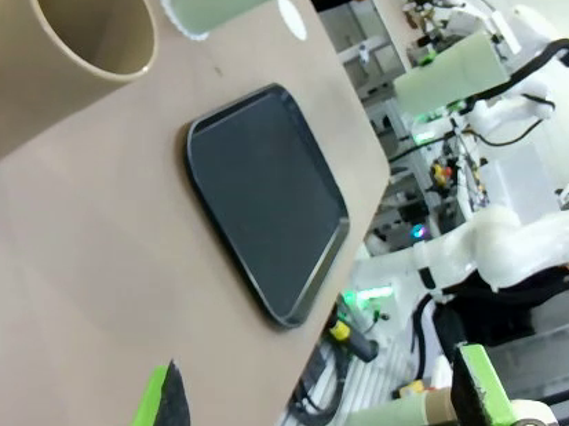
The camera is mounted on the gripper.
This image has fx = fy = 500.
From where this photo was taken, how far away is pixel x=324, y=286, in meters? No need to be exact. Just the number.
0.66
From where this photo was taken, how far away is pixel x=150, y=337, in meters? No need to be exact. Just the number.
0.40
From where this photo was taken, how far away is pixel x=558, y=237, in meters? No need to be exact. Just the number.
0.90
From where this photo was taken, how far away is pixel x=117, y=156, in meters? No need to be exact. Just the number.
0.43
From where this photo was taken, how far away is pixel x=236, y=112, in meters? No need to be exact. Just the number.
0.64
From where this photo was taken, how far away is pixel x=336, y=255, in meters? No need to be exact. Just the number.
0.72
